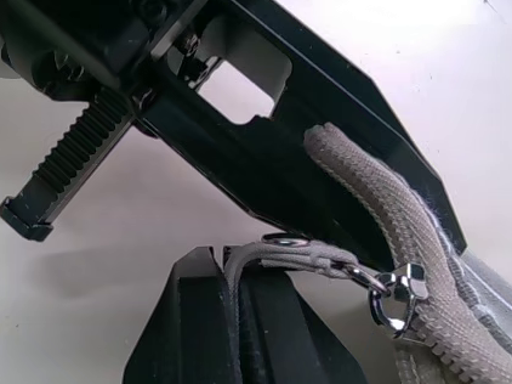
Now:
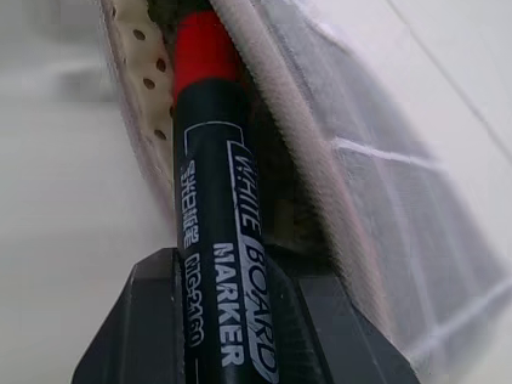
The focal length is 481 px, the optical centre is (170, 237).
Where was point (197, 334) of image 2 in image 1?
on the gripper
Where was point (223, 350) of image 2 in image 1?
moved
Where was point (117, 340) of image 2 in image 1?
on the gripper
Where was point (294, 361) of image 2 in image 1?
on the gripper
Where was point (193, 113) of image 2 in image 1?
moved
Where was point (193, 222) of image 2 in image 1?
moved
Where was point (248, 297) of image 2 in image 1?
moved
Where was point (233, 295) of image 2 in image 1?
moved
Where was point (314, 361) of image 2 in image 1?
on the gripper
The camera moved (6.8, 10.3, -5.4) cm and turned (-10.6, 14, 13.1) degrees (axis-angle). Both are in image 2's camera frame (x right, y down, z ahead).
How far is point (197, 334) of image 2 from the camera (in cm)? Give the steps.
Match in image 1: it moves with the camera, so can't triangulate
Depth by eye ≈ 7.5 cm
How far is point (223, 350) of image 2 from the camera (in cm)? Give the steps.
Match in image 1: it moved, so can't triangulate
Depth by eye ≈ 7.2 cm
